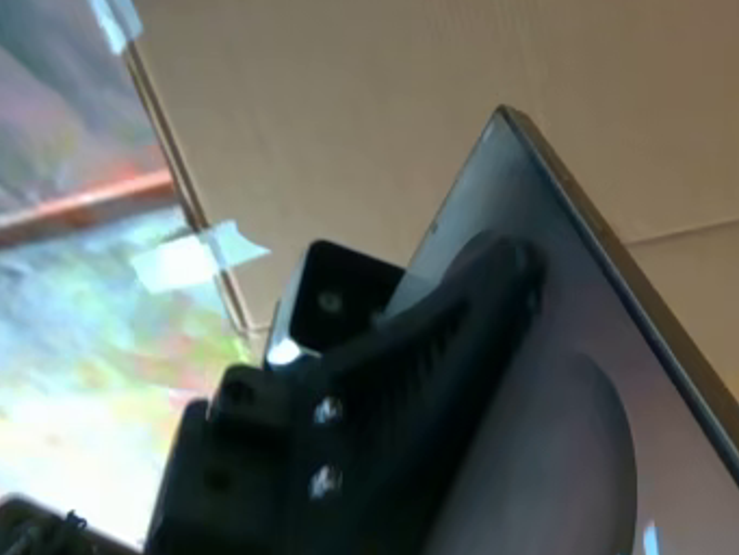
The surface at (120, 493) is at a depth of 36 in.
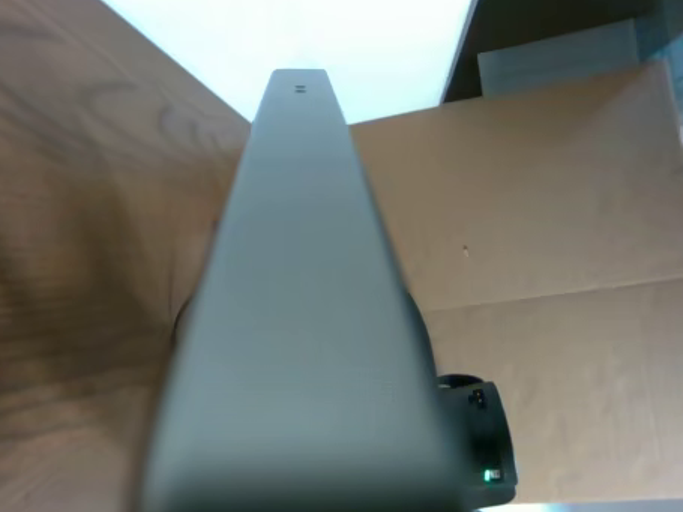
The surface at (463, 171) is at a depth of 39 in.
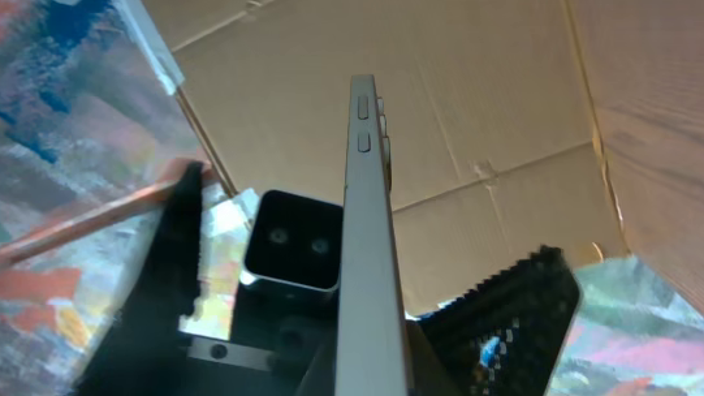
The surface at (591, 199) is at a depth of 27 in.
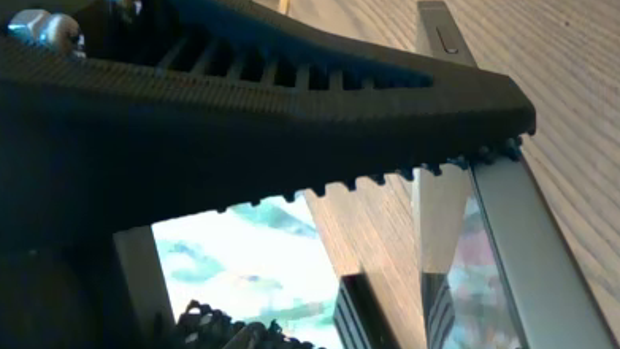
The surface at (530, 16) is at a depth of 9 in.
